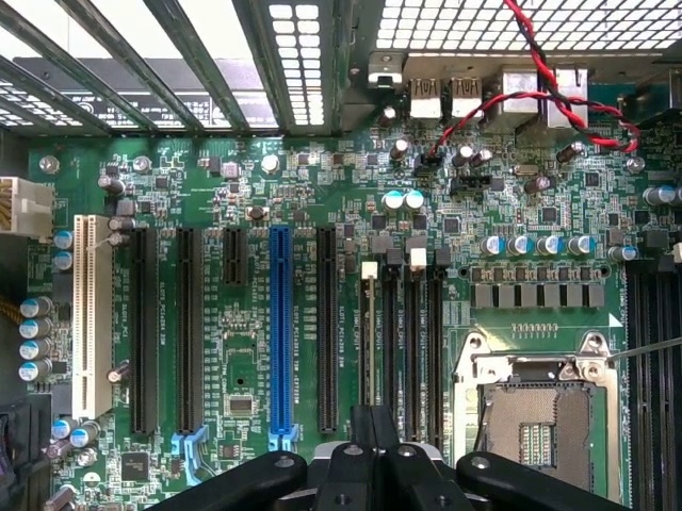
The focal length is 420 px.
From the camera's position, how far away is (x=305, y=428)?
19.0 cm

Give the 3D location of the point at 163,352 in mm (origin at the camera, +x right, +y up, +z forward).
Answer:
(-80, -42, 189)

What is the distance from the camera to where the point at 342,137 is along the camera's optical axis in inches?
7.66

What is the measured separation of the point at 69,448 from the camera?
183mm

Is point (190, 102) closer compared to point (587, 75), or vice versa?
point (587, 75)

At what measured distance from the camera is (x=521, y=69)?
168 mm

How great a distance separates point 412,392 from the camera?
0.190m

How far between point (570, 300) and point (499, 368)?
45mm

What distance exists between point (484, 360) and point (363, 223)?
84 mm

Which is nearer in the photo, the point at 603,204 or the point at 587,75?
the point at 587,75

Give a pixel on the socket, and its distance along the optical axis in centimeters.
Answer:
(539,427), 19.1 centimeters

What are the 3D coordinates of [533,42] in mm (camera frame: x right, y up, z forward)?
(39, 44, 84)

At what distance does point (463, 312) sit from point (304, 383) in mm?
80

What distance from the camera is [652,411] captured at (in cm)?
19.2

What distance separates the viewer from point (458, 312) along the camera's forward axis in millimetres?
193

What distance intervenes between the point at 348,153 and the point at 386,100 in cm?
2.9

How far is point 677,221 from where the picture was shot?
0.196m
